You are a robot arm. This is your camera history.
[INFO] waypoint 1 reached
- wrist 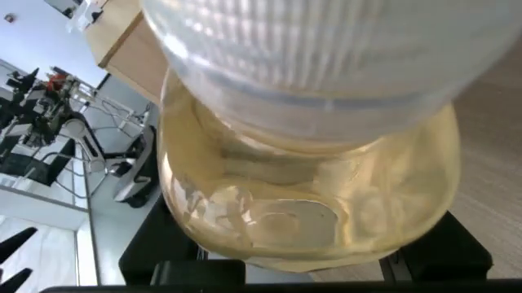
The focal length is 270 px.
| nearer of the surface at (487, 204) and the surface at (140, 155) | surface at (487, 204) |
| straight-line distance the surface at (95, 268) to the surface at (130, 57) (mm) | 1778 |
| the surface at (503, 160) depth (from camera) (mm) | 314 |
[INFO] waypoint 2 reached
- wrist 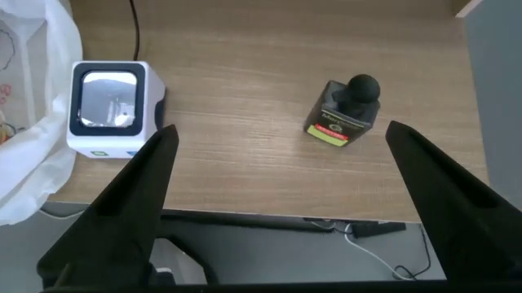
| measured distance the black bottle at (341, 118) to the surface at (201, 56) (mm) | 241 |
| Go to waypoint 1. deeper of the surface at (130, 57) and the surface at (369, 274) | surface at (130, 57) |
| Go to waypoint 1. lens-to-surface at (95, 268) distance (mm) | 1911 |
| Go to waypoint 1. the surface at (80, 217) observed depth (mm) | 2393 |
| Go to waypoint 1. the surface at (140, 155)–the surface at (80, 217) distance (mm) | 1037 |
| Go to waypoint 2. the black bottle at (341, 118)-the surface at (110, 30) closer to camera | black bottle at (341, 118) |
